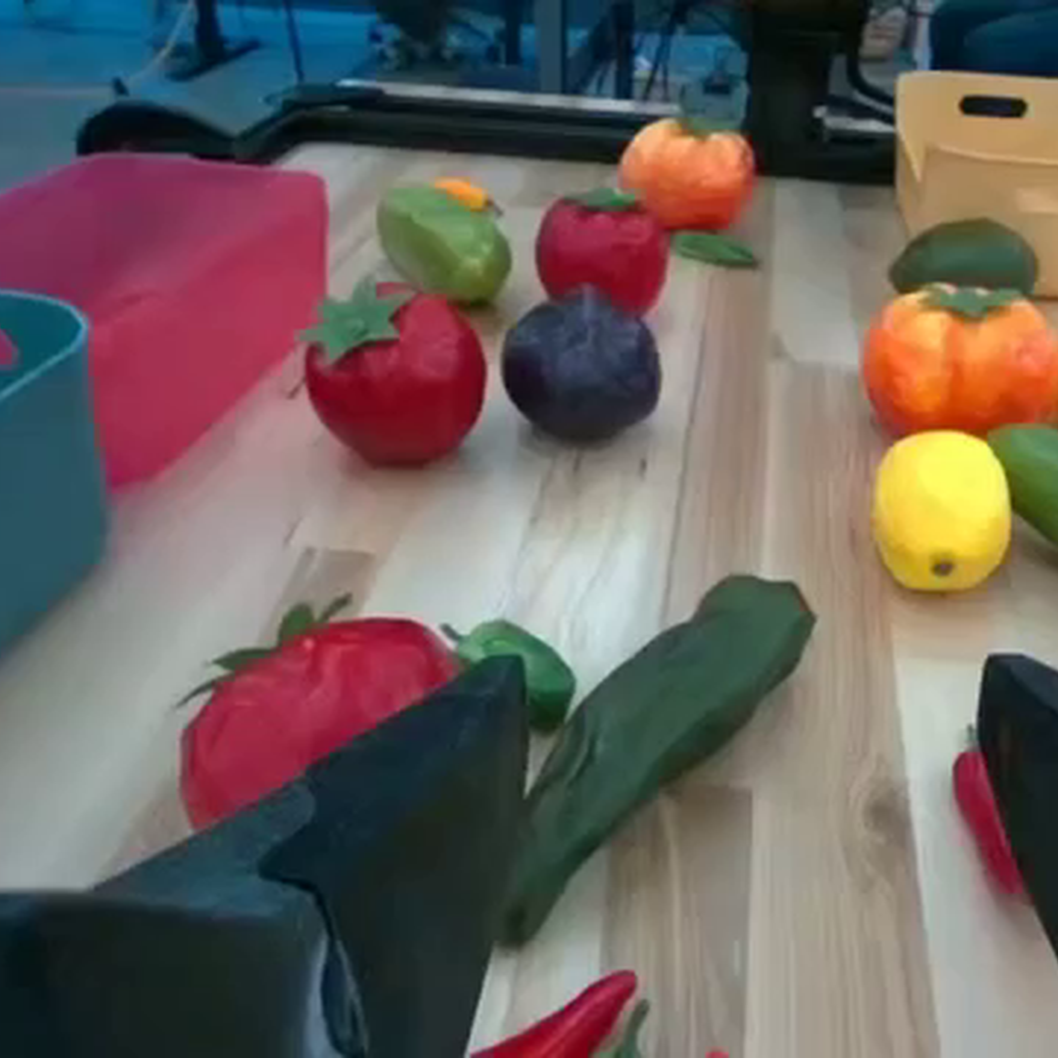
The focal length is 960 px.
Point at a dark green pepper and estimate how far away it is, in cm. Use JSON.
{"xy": [659, 721], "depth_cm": 24.1}
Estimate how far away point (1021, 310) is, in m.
0.382
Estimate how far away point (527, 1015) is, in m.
0.210
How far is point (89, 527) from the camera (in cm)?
30.9
